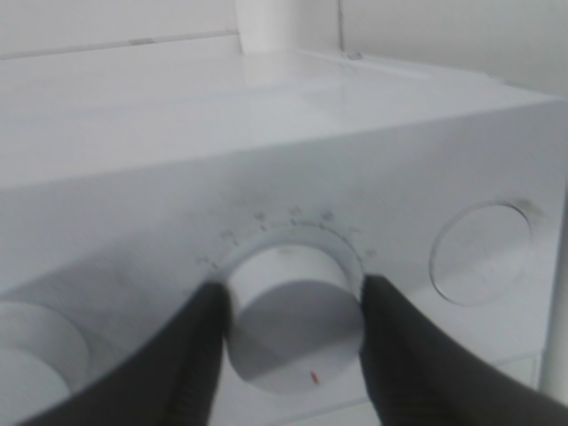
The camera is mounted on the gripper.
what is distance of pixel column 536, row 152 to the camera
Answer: 13.0 cm
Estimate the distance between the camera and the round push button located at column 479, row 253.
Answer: 13.8 cm
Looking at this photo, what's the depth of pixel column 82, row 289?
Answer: 11.5 cm
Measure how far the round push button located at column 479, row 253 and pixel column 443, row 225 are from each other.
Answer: 1.7 cm
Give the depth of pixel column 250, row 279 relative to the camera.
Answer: 11.3 cm
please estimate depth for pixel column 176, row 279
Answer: 11.9 cm
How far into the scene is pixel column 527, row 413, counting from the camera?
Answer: 6.0 cm
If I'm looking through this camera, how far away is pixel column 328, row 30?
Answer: 38.5 cm
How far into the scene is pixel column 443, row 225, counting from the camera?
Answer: 13.1 cm
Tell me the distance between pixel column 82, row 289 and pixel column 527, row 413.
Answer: 10.1 cm
